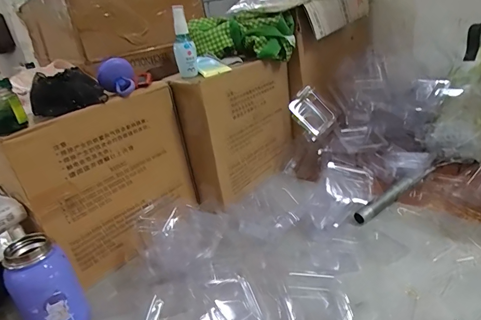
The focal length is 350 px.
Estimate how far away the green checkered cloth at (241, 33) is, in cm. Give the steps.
Edges: (192, 38), (294, 36)
Physical size ~ 21.5 cm
Size in pixels = sqrt((294 - 192)**2 + (38 - 36)**2) = 102 px
Depth = focal length * physical size / size in pixels = 350 * 21.5 / 102 = 73.8 cm
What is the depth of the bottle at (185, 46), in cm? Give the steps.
Edges: (178, 5), (188, 78)
Physical size ~ 13.6 cm
Size in pixels = sqrt((188 - 178)**2 + (78 - 5)**2) = 74 px
Depth = focal length * physical size / size in pixels = 350 * 13.6 / 74 = 64.3 cm
